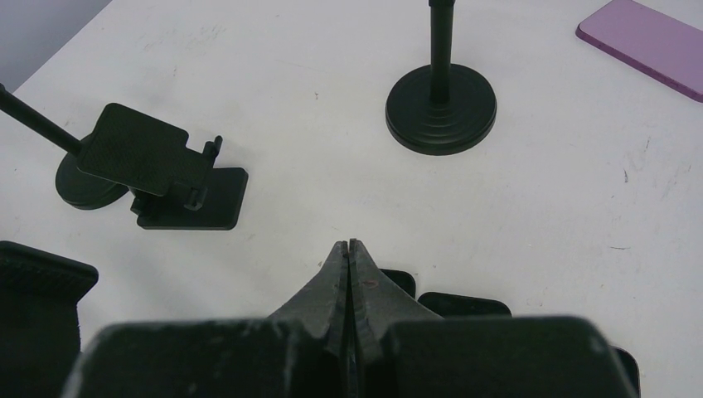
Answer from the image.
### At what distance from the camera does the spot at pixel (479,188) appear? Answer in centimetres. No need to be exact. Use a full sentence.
Relative to the camera, the spot at pixel (479,188) sits at a depth of 33 centimetres.

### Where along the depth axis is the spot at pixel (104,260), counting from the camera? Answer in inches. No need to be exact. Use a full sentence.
The range from the camera to the spot at pixel (104,260) is 15 inches.

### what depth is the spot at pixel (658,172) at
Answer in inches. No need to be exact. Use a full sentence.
The distance from the camera to the spot at pixel (658,172) is 12 inches.

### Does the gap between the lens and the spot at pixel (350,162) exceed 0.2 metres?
Yep

